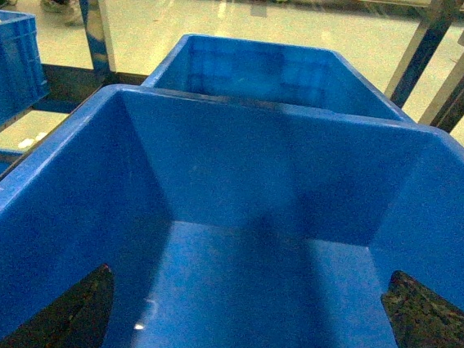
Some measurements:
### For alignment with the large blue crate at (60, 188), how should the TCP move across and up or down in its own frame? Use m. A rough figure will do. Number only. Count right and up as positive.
-0.13, -0.04

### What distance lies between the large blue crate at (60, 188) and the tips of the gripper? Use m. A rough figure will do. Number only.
0.19

